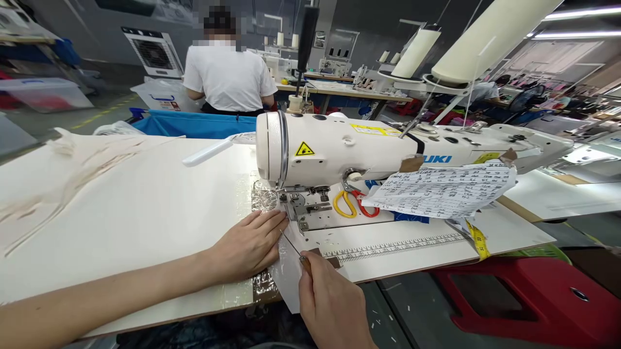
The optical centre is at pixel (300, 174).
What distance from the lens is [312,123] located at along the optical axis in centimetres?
16.8

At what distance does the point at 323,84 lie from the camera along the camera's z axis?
1432 mm

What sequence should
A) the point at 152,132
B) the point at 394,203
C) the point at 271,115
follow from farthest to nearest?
the point at 152,132 > the point at 394,203 > the point at 271,115

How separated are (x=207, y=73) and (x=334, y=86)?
1.154m

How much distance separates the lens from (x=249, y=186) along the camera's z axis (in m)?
0.377

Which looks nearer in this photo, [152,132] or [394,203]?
[394,203]

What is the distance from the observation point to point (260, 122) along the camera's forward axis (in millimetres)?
162

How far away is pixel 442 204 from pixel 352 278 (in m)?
0.231

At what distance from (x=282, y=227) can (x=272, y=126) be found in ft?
0.756

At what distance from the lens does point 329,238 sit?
11.68 inches

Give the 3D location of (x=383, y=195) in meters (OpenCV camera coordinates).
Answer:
(0.143, 0.048, 0.266)

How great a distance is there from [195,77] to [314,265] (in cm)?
115.3

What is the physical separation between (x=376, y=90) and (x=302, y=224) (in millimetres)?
1902

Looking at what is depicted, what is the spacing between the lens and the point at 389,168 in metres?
0.203

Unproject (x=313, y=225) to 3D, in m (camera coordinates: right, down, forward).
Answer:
(0.026, 0.137, 0.314)

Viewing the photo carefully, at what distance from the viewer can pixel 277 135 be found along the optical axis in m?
0.156

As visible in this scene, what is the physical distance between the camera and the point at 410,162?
19.8 cm

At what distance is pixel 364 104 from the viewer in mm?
1742

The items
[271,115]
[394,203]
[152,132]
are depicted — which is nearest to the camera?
[271,115]

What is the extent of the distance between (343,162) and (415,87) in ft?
1.553

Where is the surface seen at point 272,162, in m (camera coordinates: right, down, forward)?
(-0.030, -0.018, 0.164)
